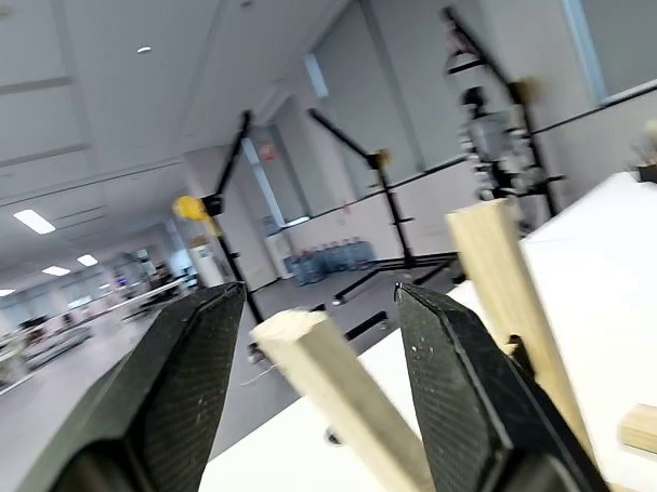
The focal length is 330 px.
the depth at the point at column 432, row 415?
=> 72 mm
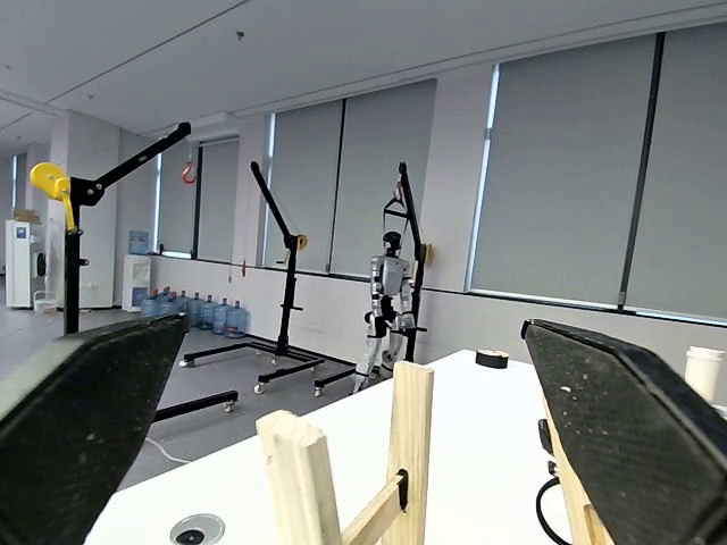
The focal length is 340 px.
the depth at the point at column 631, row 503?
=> 60 mm
